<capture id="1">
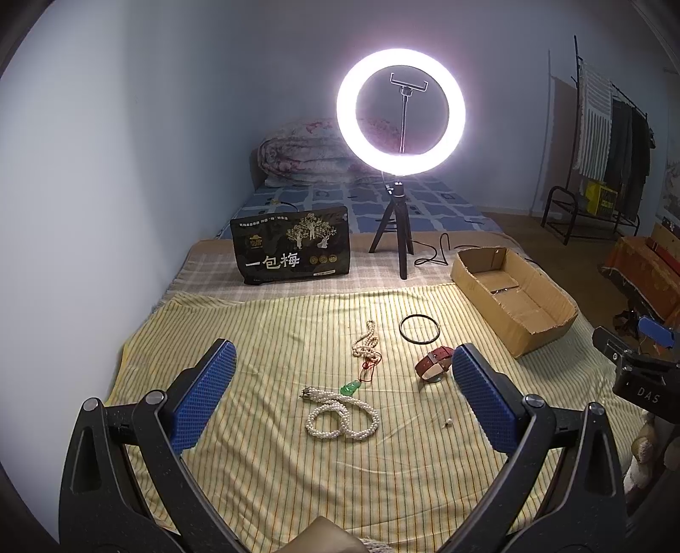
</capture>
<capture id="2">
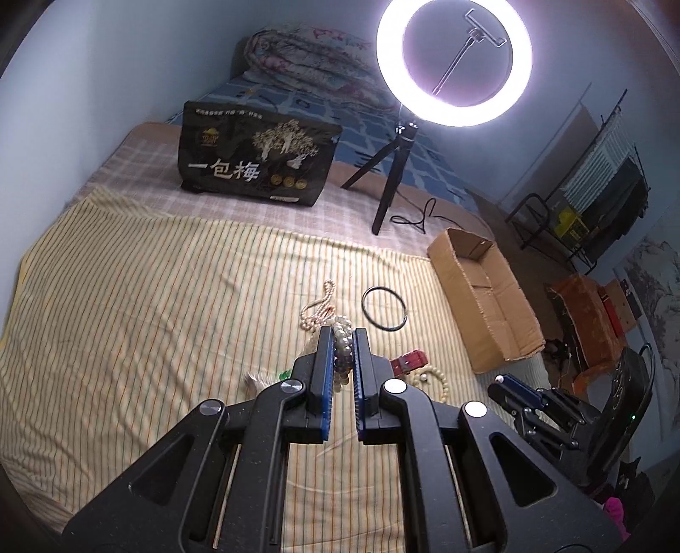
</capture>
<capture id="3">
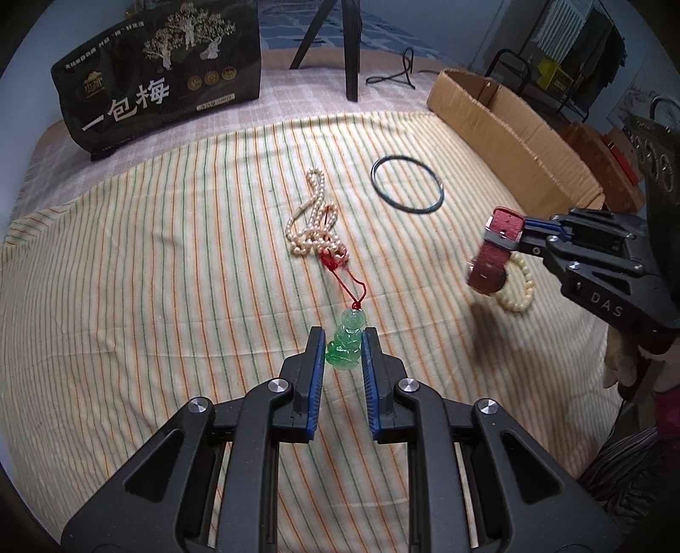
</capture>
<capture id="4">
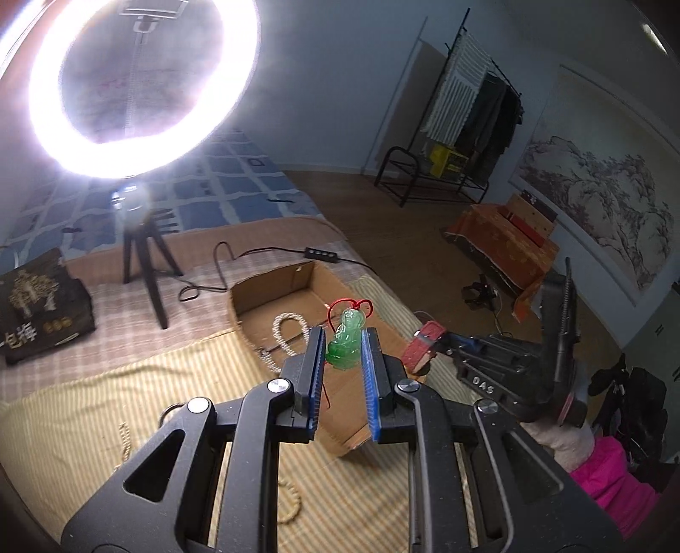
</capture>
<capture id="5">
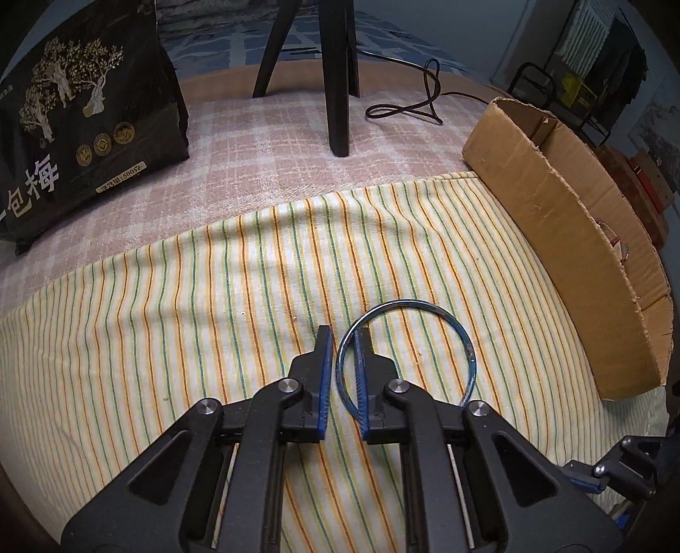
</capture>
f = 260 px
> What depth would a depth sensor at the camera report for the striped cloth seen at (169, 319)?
approx. 0.107 meters
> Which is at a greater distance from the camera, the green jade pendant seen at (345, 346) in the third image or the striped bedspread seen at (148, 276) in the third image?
the striped bedspread
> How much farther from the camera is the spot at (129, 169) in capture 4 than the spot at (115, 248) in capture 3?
0.052 meters
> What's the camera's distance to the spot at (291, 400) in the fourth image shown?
approx. 0.073 meters
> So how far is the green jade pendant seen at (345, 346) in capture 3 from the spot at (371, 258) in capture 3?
approx. 0.086 meters
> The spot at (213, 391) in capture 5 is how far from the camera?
approx. 0.097 meters
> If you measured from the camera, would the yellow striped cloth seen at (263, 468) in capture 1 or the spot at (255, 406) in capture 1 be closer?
the yellow striped cloth seen at (263, 468) in capture 1
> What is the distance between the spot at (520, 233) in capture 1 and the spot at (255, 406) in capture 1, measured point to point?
approx. 1.945 meters
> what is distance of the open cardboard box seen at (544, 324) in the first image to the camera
approx. 0.394 meters
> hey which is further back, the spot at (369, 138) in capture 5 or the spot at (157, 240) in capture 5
the spot at (369, 138) in capture 5
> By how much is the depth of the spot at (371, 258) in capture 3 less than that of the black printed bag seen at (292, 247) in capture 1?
0.338 meters
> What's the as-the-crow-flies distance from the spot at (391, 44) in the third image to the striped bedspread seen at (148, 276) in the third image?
approx. 0.730 meters
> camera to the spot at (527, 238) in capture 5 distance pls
approx. 0.163 meters
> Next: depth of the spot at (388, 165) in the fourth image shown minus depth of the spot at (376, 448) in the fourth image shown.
approx. 1.943 meters
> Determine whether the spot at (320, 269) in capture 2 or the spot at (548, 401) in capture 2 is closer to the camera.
the spot at (548, 401) in capture 2
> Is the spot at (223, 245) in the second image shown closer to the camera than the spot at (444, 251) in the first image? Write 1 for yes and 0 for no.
1
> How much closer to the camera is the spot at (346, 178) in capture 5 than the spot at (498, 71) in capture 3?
1.307 meters
